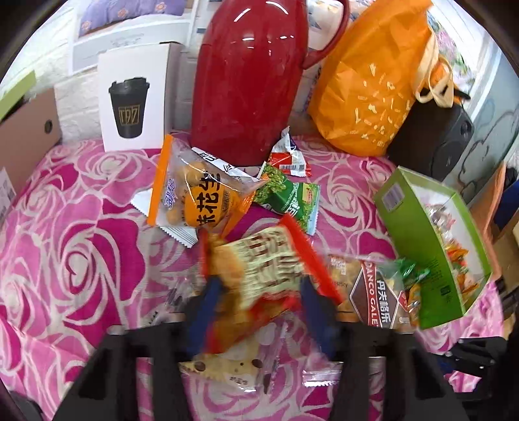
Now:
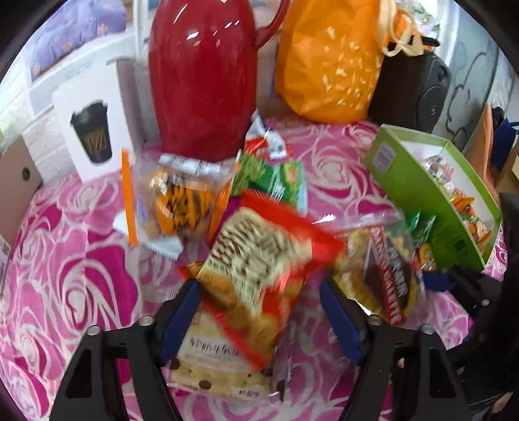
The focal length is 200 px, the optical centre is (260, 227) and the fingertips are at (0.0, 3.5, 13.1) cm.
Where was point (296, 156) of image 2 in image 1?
[314, 178]
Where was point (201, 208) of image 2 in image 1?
[228, 208]
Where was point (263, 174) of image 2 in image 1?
[284, 189]
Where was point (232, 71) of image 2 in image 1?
[275, 83]
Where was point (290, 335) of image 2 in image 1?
[281, 337]
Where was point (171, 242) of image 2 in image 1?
[188, 231]
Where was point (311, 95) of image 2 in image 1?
[340, 124]
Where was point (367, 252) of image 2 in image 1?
[358, 277]
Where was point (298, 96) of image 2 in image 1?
[328, 122]
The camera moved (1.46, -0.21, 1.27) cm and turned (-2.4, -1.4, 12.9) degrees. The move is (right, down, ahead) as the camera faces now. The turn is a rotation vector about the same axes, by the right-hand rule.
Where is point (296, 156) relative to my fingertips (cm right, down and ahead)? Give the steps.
In image 1: (314, 178)
Lens distortion: small
With the camera's turn undone = (314, 178) rotated by (2.4, 1.4, -12.9) degrees = (306, 157)
Parallax in x = 306 - 296 = 10 px
Pixels from centre = 306 - 260 = 46 px
Depth = (focal length * move right - pixels from centre * move ahead) / parallax = (200 * 1.46 - 46 * 1.27) / 10 = (292 - 58.42) / 10 = 233.58 / 10 = 23.4 cm
Right of the camera: about 4.5 cm
Down from the camera: about -8.8 cm
From the fingertips = (right, down, depth) - fingertips = (4.5, -8.8, 23.4) - (0.0, 3.5, 13.1) = (4.5, -12.3, 10.3) cm
Is that point where the fingertips would close? no
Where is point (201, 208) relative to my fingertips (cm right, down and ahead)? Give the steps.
In image 1: (228, 208)
Lens distortion: small
With the camera's turn undone = (228, 208) rotated by (2.4, 1.4, -12.9) degrees = (228, 207)
Parallax in x = 228 - 201 = 27 px
Pixels from centre = 228 - 260 = -32 px
Depth = (focal length * move right - pixels from centre * move ahead) / parallax = (200 * 1.46 - (-32) * 1.27) / 27 = (292 - (-40.64)) / 27 = 332.64 / 27 = 12.3 cm
Right of the camera = (x - centre x) * depth / focal length = (201 - 260) * 12.3 / 200 = -3.6 cm
Down from the camera = (y - centre y) * depth / focal length = (208 - 227) * 12.3 / 200 = -1.2 cm
From the fingertips = (right, down, depth) - fingertips = (-3.6, -1.2, 12.3) - (0.0, 3.5, 13.1) = (-3.6, -4.7, -0.8) cm
Is that point where the fingertips would close? no
